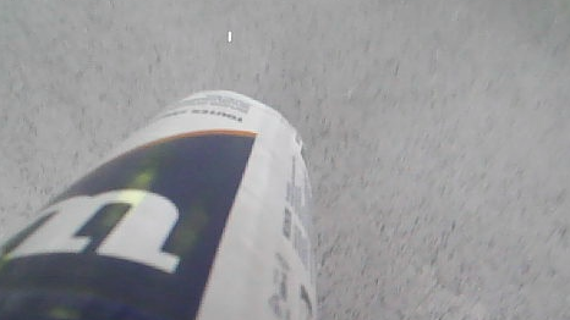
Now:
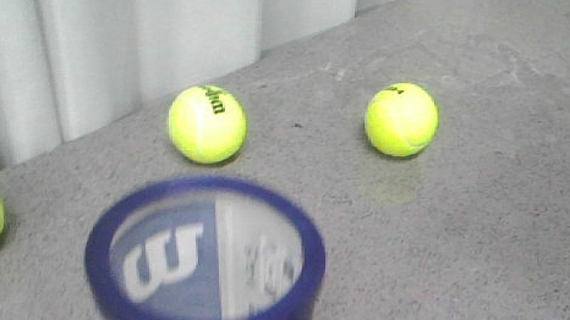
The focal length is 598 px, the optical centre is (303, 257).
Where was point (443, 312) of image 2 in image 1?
[424, 69]
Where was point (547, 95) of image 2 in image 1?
out of view
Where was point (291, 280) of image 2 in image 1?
moved
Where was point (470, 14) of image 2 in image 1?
out of view
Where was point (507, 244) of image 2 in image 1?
out of view
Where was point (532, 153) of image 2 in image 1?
out of view
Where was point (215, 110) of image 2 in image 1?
out of view
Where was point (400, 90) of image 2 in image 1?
out of view
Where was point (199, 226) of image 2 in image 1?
moved
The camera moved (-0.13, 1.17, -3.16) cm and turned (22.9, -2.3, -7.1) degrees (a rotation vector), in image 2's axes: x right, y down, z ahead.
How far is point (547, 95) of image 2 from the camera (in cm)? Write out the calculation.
Same point in image 1: out of view, so can't triangulate
Depth by eye ≈ 67.0 cm
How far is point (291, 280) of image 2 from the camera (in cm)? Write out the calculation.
Same point in image 1: it moved, so can't triangulate
Depth by eye ≈ 20.9 cm
